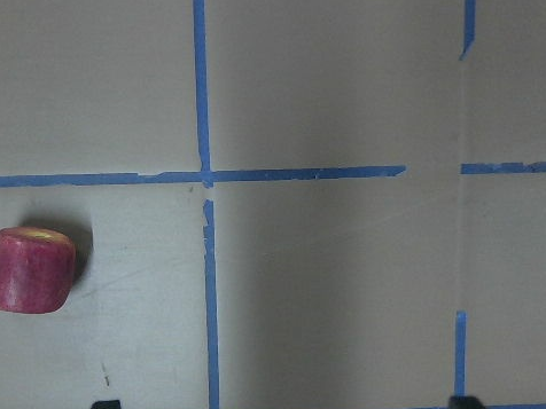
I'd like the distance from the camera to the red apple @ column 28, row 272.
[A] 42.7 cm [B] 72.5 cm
A

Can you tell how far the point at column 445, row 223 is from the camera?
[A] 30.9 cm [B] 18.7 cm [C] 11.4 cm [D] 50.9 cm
D

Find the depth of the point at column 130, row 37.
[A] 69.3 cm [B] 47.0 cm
B

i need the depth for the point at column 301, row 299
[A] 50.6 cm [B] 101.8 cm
A

